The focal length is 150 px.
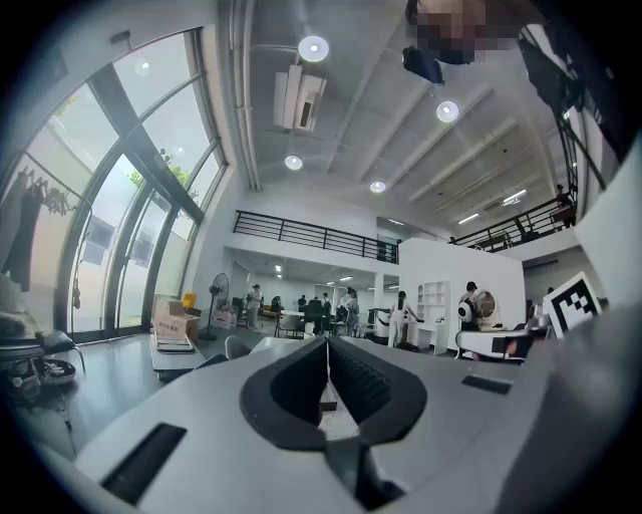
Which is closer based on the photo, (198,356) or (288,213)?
(198,356)

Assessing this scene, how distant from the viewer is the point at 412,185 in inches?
207.45

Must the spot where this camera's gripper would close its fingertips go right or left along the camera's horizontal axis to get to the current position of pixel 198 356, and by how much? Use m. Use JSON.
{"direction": "left", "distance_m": 1.533}

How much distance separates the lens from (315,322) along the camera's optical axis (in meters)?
3.347

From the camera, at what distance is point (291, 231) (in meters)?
4.748

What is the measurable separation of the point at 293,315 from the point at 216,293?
1.719 metres

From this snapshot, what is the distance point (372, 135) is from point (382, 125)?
424mm

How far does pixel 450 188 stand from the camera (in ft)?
15.601

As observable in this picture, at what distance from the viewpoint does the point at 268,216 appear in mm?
4633

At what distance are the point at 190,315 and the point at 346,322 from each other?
3018 millimetres

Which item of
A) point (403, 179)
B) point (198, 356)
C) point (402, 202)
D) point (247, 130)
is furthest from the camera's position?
point (402, 202)

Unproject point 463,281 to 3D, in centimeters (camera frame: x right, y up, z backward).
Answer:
(337.7, -53.1, -287.1)

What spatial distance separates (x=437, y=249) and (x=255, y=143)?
6571mm

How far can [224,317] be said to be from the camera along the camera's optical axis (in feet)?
11.166

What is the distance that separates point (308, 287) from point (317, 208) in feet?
13.487

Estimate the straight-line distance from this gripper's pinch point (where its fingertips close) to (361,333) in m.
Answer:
4.600

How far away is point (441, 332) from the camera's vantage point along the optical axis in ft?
9.517

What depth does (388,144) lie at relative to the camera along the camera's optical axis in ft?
12.967

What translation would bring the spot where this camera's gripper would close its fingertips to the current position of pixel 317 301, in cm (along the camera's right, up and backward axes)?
(-16.5, -93.0, -334.4)

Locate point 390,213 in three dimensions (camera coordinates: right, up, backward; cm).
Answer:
(270.9, 189.1, -573.5)

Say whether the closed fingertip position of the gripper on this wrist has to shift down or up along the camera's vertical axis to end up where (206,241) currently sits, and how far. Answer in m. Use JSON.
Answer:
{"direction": "up", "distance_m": 0.481}

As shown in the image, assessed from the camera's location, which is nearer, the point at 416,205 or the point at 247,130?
the point at 247,130

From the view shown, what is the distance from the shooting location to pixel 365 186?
5.770 meters

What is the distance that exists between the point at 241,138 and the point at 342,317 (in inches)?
195.06

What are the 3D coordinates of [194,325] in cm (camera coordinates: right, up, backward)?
(-229.7, -117.0, -205.7)

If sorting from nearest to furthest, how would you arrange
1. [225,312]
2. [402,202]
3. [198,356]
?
1. [198,356]
2. [225,312]
3. [402,202]
